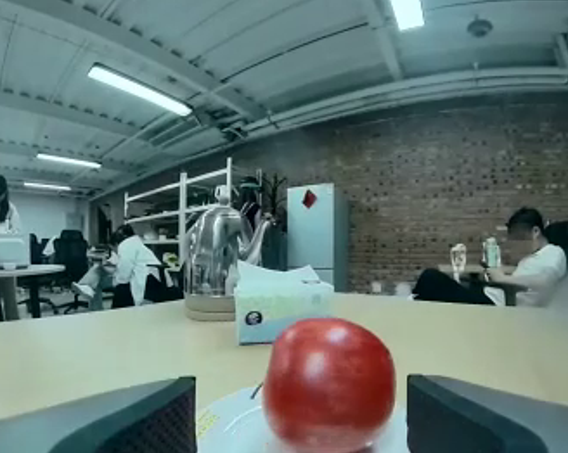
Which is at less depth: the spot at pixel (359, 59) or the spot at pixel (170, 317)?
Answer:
the spot at pixel (170, 317)
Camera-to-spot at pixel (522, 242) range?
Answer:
4.0 feet
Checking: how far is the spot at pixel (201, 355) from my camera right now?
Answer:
0.9 feet
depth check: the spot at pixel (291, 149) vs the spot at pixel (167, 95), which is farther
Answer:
the spot at pixel (291, 149)
